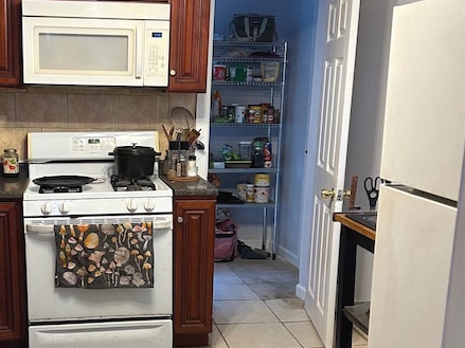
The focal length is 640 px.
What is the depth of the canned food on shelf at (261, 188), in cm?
534.4
